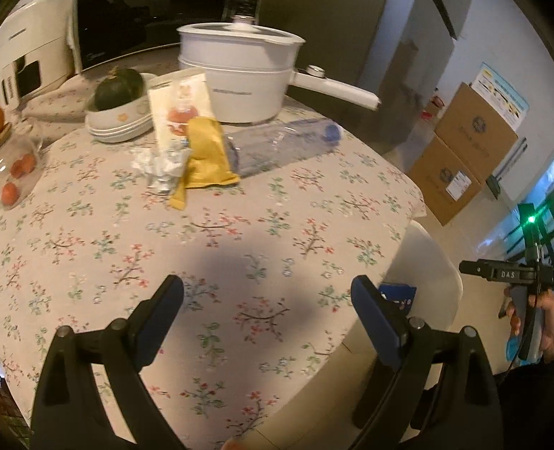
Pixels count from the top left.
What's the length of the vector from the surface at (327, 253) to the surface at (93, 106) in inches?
17.5 inches.
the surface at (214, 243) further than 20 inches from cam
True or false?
False.
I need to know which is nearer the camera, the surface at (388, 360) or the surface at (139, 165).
The surface at (388, 360).
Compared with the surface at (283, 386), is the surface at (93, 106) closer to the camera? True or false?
False.
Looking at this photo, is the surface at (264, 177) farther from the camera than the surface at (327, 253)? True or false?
True.
